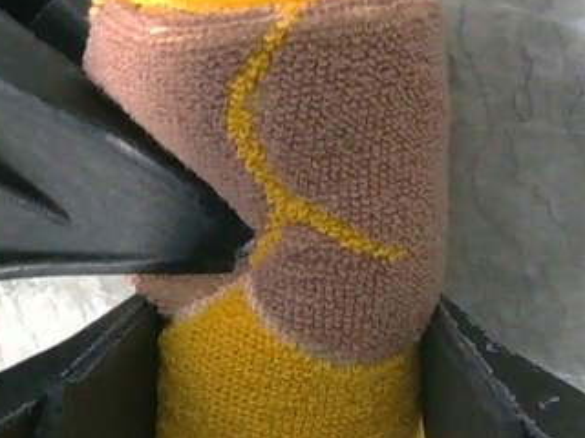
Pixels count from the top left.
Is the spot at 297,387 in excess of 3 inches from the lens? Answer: yes
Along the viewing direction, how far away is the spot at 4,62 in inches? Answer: about 4.5 inches
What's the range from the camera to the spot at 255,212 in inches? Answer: about 4.6 inches
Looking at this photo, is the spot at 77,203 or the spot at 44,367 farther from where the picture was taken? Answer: the spot at 77,203
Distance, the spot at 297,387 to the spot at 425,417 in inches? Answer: about 1.1 inches
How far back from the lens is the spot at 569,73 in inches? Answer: about 5.0 inches
